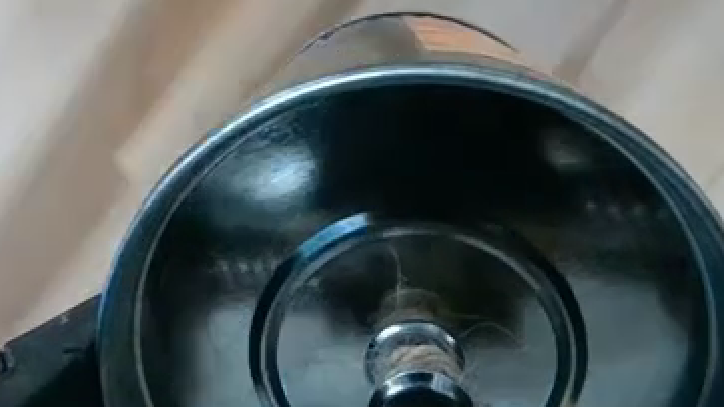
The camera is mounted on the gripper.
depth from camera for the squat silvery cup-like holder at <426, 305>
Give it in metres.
Depth: 0.076 metres.
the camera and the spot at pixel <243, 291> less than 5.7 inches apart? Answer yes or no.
yes
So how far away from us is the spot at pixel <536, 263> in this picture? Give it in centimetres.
Estimated at 7.5 centimetres.
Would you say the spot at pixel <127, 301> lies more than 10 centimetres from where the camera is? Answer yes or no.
no
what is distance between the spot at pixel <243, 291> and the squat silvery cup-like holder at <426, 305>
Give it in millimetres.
approx 22 millimetres
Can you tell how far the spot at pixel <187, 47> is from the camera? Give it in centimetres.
The depth is 30.4 centimetres.
